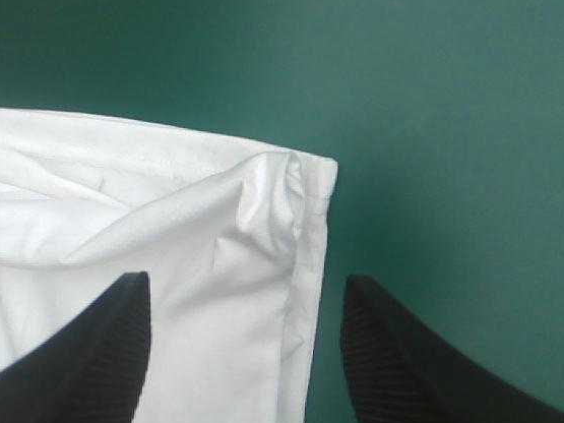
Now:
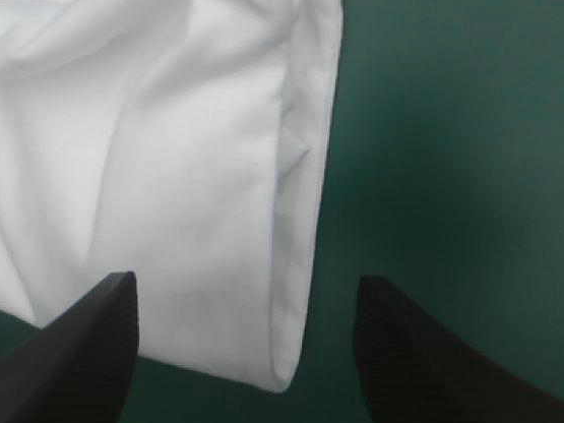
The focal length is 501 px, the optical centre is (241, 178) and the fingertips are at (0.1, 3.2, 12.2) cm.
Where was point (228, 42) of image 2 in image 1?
[247, 273]
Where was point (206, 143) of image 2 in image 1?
[225, 345]
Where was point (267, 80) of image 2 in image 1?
[274, 300]
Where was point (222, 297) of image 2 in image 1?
out of view
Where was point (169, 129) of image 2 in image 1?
[192, 334]
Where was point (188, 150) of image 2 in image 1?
[210, 349]
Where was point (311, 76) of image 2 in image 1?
[302, 276]
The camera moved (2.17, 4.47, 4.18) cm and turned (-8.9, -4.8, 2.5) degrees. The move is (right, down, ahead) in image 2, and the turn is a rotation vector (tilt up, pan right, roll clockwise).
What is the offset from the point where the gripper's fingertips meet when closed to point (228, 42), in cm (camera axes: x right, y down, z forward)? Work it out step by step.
In image 1: (247, 273)
Lens distortion: small
Corrected for the turn = (247, 273) rotated by (8.9, 4.8, -2.5) degrees = (291, 193)
Disparity in y = 193 − 42 = 151 px
Pixels from centre = 193 − 178 = 15 px
Depth = (focal length × move down − pixels from centre × move ahead) / disparity = (501 × 4.47 − 15 × 4.18) / 151 = (2239.47 − 62.7) / 151 = 2176.77 / 151 = 14.4 cm
Right of the camera = (x − centre x) × depth / focal length = (228 − 241) × 14.4 / 501 = -0.4 cm
Down from the camera = (y − centre y) × depth / focal length = (42 − 178) × 14.4 / 501 = -3.9 cm
From the fingertips = (right, down, depth) − fingertips = (-0.4, -3.9, 14.4) − (0.1, 3.2, 12.2) = (-0.5, -7.1, 2.2) cm
Is that point where the fingertips would close? no
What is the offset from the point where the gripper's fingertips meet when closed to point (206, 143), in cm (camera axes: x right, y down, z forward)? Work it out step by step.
In image 1: (225, 345)
Lens distortion: small
Corrected for the turn = (225, 345) rotated by (8.9, 4.8, -2.5) degrees = (272, 262)
Disparity in y = 262 − 143 = 119 px
Pixels from centre = 262 − 178 = 84 px
Depth = (focal length × move down − pixels from centre × move ahead) / disparity = (501 × 4.47 − 84 × 4.18) / 119 = (2239.47 − 351.12) / 119 = 1888.35 / 119 = 15.9 cm
Right of the camera = (x − centre x) × depth / focal length = (206 − 241) × 15.9 / 501 = -1.1 cm
Down from the camera = (y − centre y) × depth / focal length = (143 − 178) × 15.9 / 501 = -1.1 cm
From the fingertips = (right, down, depth) − fingertips = (-1.1, -1.1, 15.9) − (0.1, 3.2, 12.2) = (-1.2, -4.3, 3.7) cm
Is that point where the fingertips would close? no
